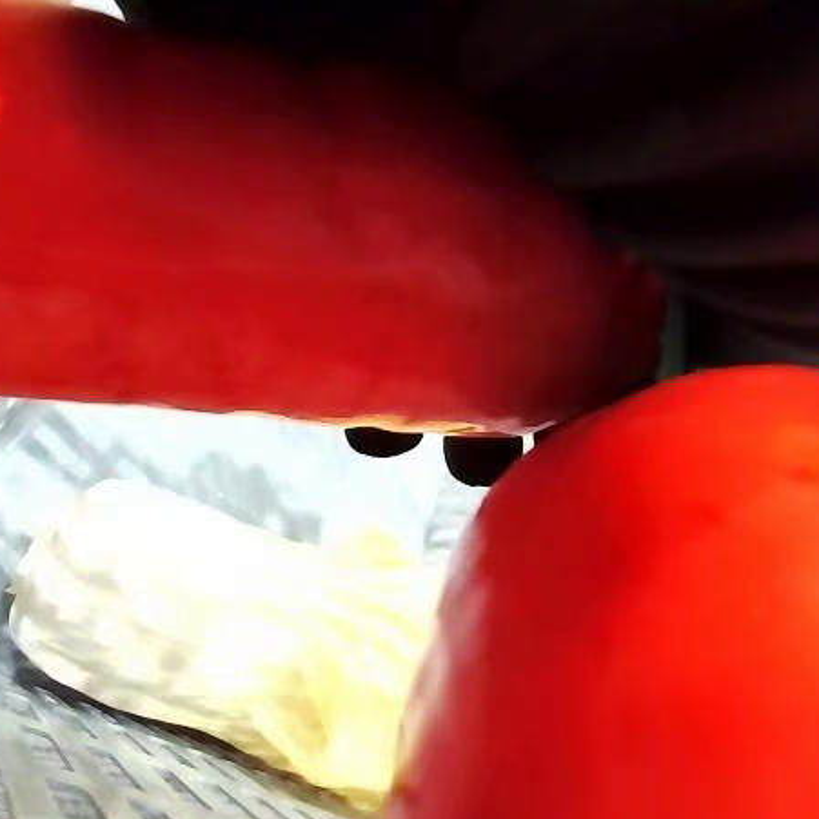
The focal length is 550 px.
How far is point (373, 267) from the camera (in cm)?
6.1
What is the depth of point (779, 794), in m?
0.040
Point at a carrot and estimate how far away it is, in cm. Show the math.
Location: (222, 271)
Edge pixels: (241, 409), (263, 63)
Size in pixels = sqrt((263 - 241)^2 + (409 - 63)^2) = 347 px
True size: about 3.7 cm
Distance = focal length * true size / size in pixels = 550 * 3.7 / 347 = 5.9 cm
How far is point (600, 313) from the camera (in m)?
0.078
